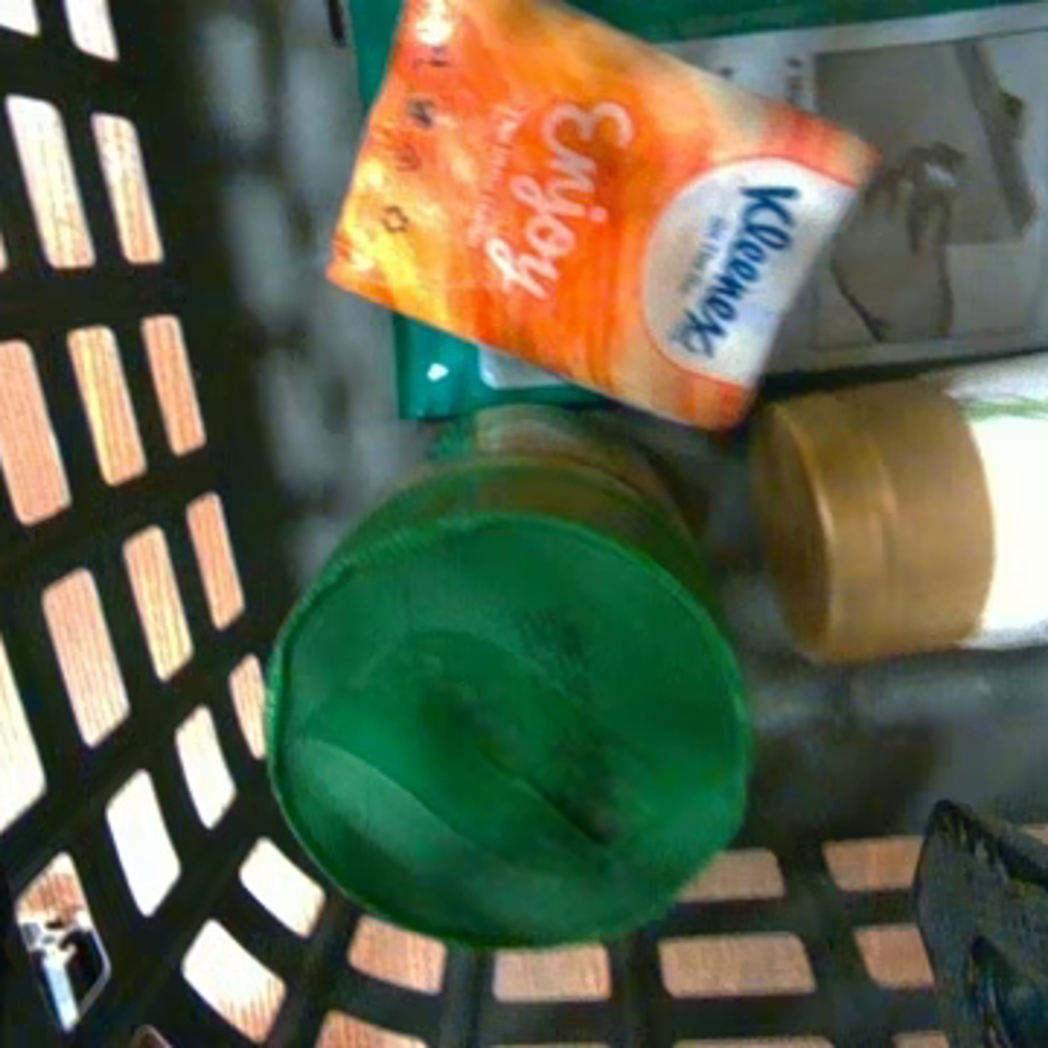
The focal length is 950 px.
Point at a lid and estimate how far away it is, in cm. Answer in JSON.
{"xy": [874, 505], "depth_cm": 14.5}
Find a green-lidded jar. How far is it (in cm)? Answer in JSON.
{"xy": [510, 740], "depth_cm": 12.0}
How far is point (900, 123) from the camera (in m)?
0.157
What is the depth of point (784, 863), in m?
0.199
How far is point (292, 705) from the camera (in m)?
0.123
